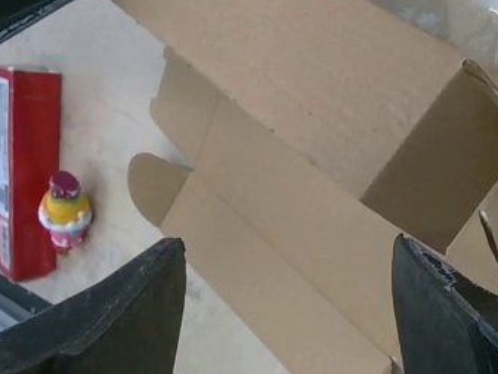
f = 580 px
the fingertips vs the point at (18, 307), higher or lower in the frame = higher
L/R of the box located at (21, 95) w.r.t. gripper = left
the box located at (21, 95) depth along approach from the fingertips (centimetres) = 28
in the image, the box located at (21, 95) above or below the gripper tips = above
